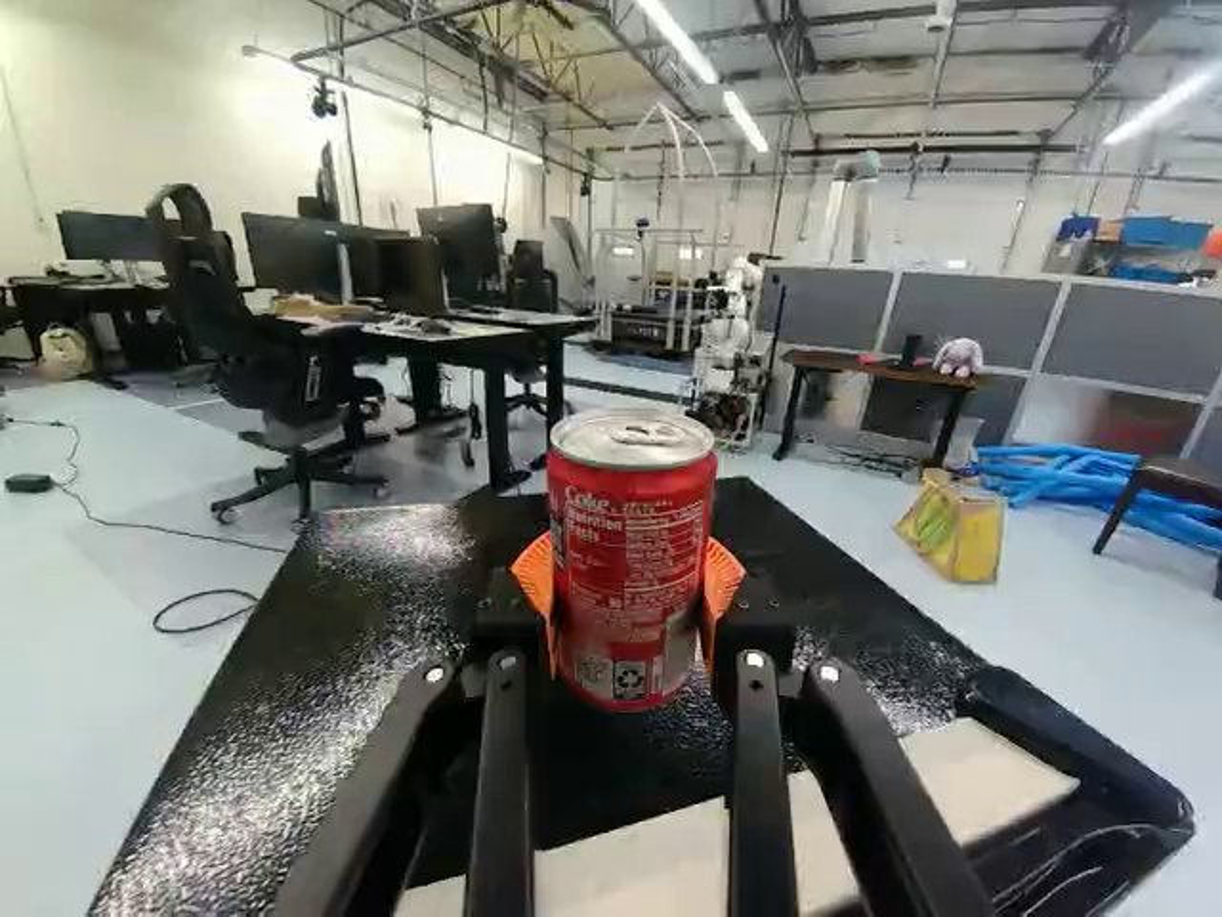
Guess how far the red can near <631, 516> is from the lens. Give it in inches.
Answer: 5.3 inches
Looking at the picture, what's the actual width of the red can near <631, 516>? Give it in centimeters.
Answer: 5.0 centimeters
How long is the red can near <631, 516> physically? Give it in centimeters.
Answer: 10.8 centimeters
